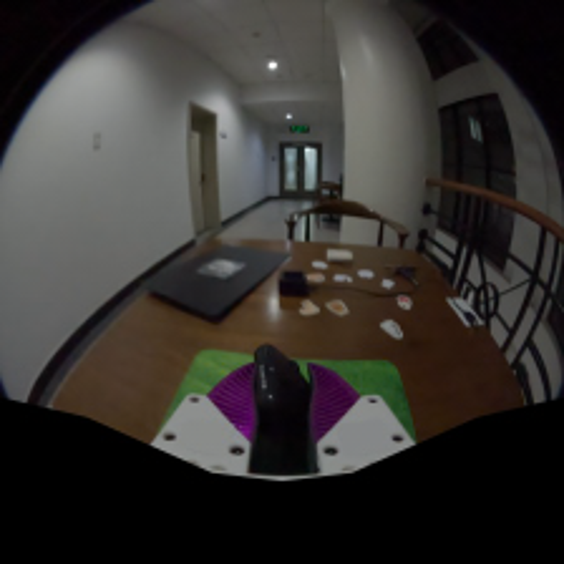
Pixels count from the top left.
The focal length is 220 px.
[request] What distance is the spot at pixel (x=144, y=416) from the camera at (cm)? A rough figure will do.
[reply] 17 cm
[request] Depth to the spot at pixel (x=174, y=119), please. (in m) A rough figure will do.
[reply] 1.75 m
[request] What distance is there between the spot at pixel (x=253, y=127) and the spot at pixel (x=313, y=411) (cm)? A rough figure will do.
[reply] 566 cm
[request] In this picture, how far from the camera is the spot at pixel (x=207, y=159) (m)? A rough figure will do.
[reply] 2.99 m
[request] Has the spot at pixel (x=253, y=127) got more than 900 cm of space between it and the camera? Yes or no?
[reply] no
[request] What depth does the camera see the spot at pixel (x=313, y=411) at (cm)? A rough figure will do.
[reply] 9 cm
